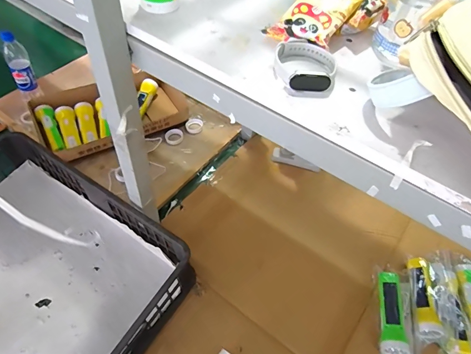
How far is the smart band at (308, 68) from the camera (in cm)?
38.3
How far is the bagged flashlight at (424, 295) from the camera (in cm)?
74.7
